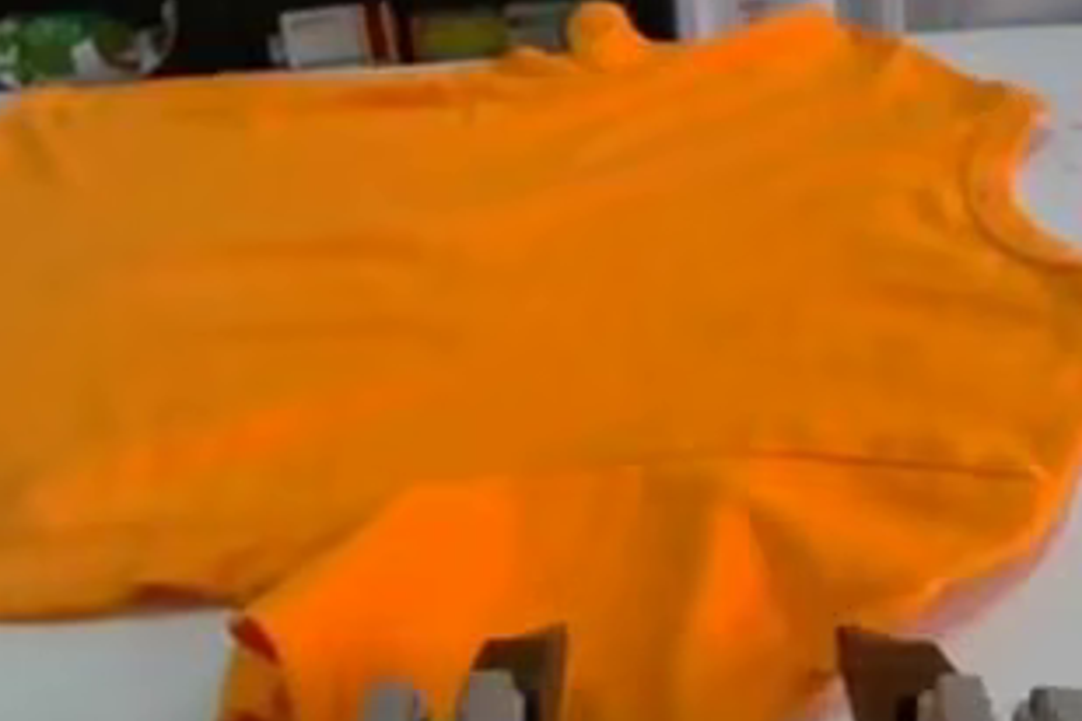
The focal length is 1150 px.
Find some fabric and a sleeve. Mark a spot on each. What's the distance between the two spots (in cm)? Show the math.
Fabric: at (604, 337), depth ≈ 36.2 cm
Sleeve: at (702, 568), depth ≈ 25.2 cm
Gap in the image plane ≈ 6.1 cm
Depth gap = 36.2 − 25.2 = 11.0 cm
Straight-line distance = √(gap in the image plane² + depth gap²) = √(6.1² + 11.0²) = 12.6 cm
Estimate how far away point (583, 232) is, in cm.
43.2
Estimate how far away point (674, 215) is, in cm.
43.6
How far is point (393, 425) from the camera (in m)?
0.331
